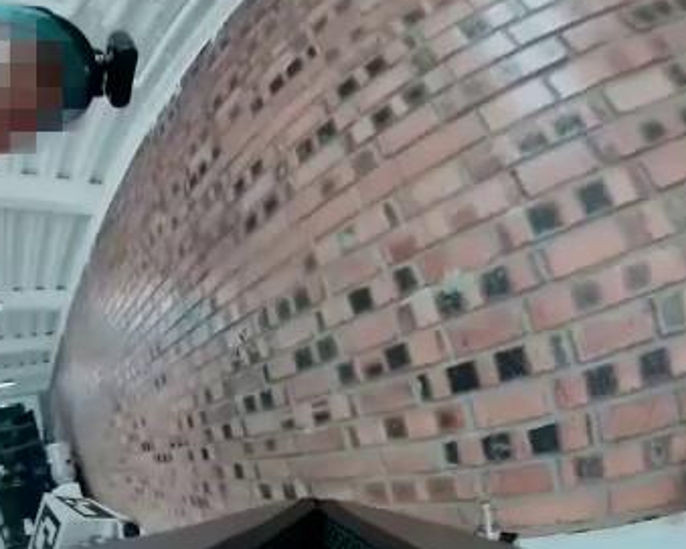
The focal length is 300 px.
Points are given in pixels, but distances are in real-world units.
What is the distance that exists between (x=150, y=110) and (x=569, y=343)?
67.01 inches

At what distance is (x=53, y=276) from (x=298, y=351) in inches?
123.66

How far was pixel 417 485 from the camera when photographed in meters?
0.46

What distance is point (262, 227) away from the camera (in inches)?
28.99

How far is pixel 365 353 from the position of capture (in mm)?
550

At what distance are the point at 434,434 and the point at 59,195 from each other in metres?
2.37

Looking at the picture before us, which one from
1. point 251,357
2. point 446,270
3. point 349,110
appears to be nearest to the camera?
point 446,270

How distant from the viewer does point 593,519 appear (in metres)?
0.29

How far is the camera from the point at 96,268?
159.2 centimetres

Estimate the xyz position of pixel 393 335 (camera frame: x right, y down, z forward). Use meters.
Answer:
(0.089, 0.104, 0.523)

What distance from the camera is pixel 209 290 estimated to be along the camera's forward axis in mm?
844

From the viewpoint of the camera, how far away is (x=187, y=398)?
890 mm

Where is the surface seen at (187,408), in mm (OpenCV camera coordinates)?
(-532, 433, 887)

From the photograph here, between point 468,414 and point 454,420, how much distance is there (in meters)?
0.03

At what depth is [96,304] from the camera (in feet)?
5.13

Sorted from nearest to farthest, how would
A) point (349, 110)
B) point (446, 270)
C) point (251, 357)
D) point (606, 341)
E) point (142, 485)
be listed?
point (606, 341), point (446, 270), point (349, 110), point (251, 357), point (142, 485)

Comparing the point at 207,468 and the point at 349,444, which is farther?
the point at 207,468

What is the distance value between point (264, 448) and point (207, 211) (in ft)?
2.27

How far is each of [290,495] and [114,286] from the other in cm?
138.5

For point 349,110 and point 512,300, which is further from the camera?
point 349,110

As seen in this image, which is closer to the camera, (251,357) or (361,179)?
(361,179)

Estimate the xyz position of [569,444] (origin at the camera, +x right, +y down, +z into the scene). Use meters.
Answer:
(0.339, 0.228, 0.343)

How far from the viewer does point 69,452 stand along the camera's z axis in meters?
2.08
